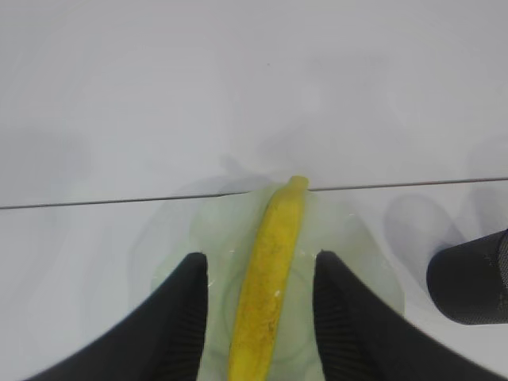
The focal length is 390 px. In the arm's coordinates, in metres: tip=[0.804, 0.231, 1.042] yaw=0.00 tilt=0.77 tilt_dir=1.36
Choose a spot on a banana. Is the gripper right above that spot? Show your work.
Banana: at (270, 294)
Spot straight below the gripper: (201, 317)
Gap right in the image ~ 0.057 m
Gap up in the image ~ 0.019 m
Image right, in the arm's axes = (cos(yaw), sin(yaw)) = (cos(0.00), sin(0.00)) = (1.000, 0.000)
Image up, in the arm's axes = (-sin(yaw), cos(yaw)) = (0.000, 1.000)
Move = gap right * image right + gap up * image up = 0.057 * (1.000, 0.000) + 0.019 * (0.000, 1.000) = (0.057, 0.019) m
Target = tip + move = (0.804, 0.231) + (0.057, 0.019) = (0.861, 0.250) m
Distance to move = sqrt(0.057**2 + 0.019**2) = 0.060 m
Lined up (within 0.02 m)? 0.060 >= 0.02, so no
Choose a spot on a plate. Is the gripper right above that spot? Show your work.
Plate: at (349, 254)
Spot straight below the gripper: (201, 317)
Gap right in the image ~ 0.139 m
Gap up in the image ~ 0.059 m
Image right, in the arm's axes = (cos(yaw), sin(yaw)) = (cos(0.00), sin(0.00)) = (1.000, 0.000)
Image up, in the arm's axes = (-sin(yaw), cos(yaw)) = (0.000, 1.000)
Move = gap right * image right + gap up * image up = 0.139 * (1.000, 0.000) + 0.059 * (0.000, 1.000) = (0.139, 0.059) m
Target = tip + move = (0.804, 0.231) + (0.139, 0.059) = (0.943, 0.290) m
Distance to move = sqrt(0.139**2 + 0.059**2) = 0.151 m
Lined up (within 0.02 m)? 0.151 >= 0.02, so no
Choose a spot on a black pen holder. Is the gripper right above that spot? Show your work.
Black pen holder: at (472, 278)
Spot straight below the gripper: (201, 317)
Gap right in the image ~ 0.230 m
Gap up in the image ~ 0.034 m
Image right, in the arm's axes = (cos(yaw), sin(yaw)) = (cos(0.00), sin(0.00)) = (1.000, 0.000)
Image up, in the arm's axes = (-sin(yaw), cos(yaw)) = (0.000, 1.000)
Move = gap right * image right + gap up * image up = 0.230 * (1.000, 0.000) + 0.034 * (0.000, 1.000) = (0.230, 0.034) m
Target = tip + move = (0.804, 0.231) + (0.230, 0.034) = (1.034, 0.265) m
Distance to move = sqrt(0.230**2 + 0.034**2) = 0.232 m
Lined up (within 0.02 m)? 0.232 >= 0.02, so no
